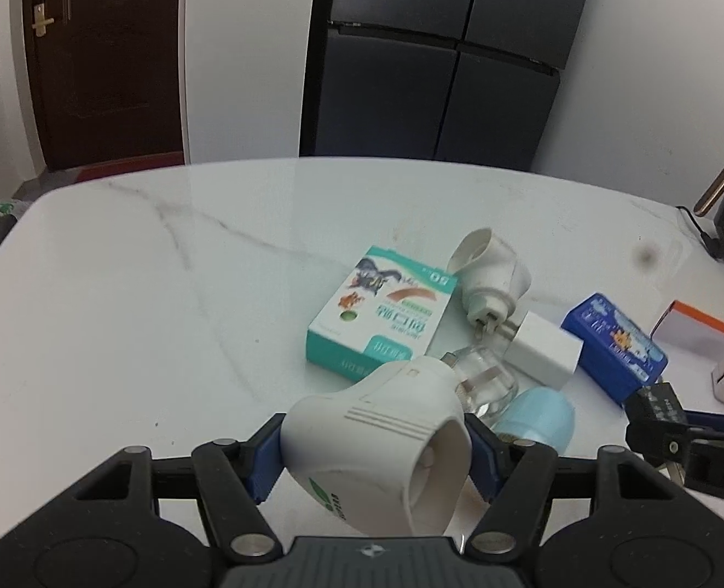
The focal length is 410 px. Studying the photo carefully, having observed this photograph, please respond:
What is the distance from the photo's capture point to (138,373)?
0.769 ft

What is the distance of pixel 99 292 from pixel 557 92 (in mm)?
1465

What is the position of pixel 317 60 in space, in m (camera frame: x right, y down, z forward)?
(-0.131, -0.669, 1.028)

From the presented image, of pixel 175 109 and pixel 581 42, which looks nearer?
pixel 581 42

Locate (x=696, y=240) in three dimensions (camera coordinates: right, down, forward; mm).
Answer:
(580, -109, 536)

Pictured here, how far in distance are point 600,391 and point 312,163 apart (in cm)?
38.2

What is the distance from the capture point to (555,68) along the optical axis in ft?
3.78

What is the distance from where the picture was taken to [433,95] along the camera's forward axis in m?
1.16

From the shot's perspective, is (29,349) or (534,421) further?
(29,349)

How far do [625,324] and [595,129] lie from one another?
45.85 inches

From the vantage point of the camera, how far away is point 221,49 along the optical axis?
36.01 inches

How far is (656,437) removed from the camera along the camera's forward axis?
154mm

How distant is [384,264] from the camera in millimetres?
291

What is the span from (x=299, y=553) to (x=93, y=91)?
7.359 ft

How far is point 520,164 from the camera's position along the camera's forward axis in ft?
4.61

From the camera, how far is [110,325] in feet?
0.85

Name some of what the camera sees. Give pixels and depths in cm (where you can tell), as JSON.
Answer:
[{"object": "clear bottle", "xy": [483, 377]}, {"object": "teal plaster box", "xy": [380, 312], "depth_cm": 25.6}, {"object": "light blue cap", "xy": [538, 413], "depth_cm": 19.8}, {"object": "white plug-in vaporizer", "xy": [377, 438], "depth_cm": 10.2}, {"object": "white charger cube", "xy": [544, 352], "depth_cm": 25.7}, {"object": "marble table", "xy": [157, 296], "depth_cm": 28.6}]

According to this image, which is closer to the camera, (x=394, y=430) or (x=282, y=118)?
(x=394, y=430)
